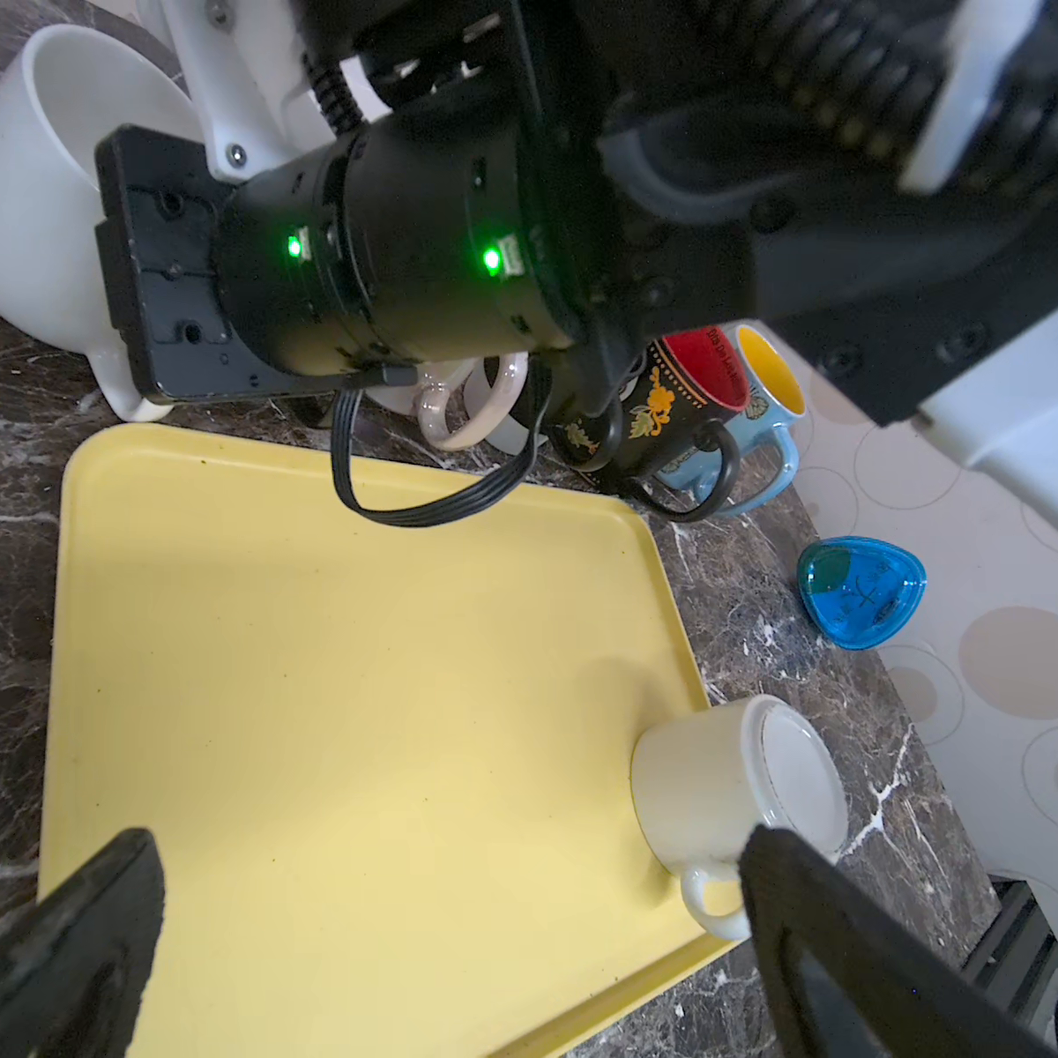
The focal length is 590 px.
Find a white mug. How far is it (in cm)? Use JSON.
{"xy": [736, 769], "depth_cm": 29.8}
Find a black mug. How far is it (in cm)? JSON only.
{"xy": [689, 391], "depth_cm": 38.9}
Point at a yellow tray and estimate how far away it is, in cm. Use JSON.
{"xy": [360, 707], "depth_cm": 27.8}
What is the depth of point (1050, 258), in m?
0.09
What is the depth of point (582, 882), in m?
0.30
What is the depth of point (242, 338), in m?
0.18
